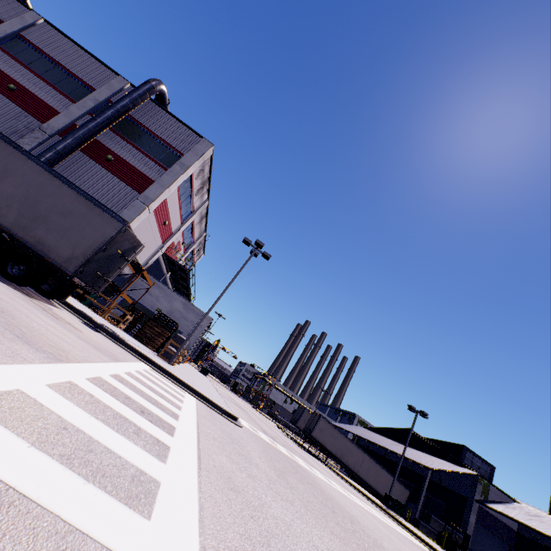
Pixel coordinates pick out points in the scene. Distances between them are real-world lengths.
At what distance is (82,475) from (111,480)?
31 cm

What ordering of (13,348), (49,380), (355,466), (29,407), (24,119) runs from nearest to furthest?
(29,407)
(49,380)
(13,348)
(24,119)
(355,466)

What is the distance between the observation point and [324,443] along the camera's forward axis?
34.7m

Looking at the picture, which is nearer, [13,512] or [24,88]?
[13,512]

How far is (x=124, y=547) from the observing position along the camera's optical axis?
1.93m

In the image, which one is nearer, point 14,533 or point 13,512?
point 14,533

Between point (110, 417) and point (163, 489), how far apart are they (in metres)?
1.51

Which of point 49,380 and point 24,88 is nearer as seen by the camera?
point 49,380

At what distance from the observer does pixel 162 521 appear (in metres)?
2.47

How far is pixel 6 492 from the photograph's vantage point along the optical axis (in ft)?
5.68

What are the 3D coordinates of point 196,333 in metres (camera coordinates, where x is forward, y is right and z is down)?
(25.25, -7.22, 5.33)

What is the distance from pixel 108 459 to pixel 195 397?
1026 centimetres

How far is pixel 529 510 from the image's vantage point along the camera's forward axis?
28.7 metres

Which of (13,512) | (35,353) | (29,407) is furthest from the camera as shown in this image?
(35,353)

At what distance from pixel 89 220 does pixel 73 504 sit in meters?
10.8

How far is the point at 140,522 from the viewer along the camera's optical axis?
2.28 metres

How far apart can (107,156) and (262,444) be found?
20865mm

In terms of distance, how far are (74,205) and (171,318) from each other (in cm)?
1421

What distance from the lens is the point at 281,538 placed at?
3.84 metres

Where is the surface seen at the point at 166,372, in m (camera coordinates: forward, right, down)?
(12.64, -5.00, 4.44)

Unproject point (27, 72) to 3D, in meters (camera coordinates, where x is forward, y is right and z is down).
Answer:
(19.86, -17.90, -14.62)

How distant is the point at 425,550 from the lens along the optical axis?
1515cm

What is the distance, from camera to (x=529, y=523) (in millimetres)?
25188
